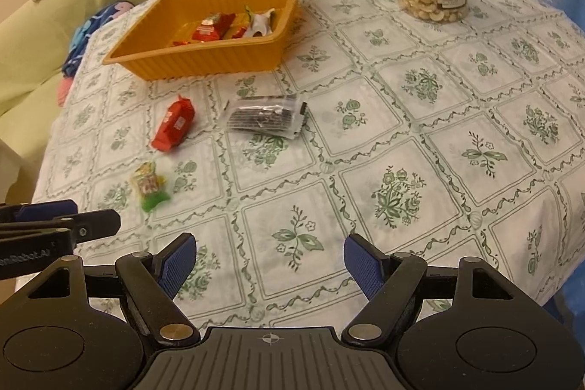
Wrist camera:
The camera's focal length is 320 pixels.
**Question:** Longest visible extent of the red packet seen at <179, 118>? Measure in millimeters. Roughly is fine. Digits only.
**Answer:** 63

**Question:** What's the red packet seen at <179, 118>'s width? Measure in millimeters. Roughly is fine. Digits only.
**Answer:** 29

**Question:** Let me check the distance from the red packet seen at <179, 118> to the orange tray seen at <193, 59>. Measure in millimeters. Roughly is fine. Digits only.
**Answer:** 93

